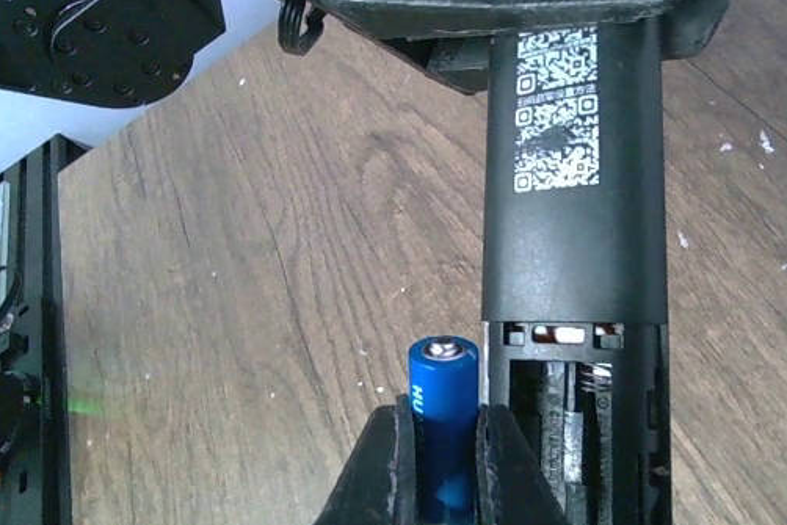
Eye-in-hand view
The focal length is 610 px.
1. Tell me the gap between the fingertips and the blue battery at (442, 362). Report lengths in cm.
1.8cm
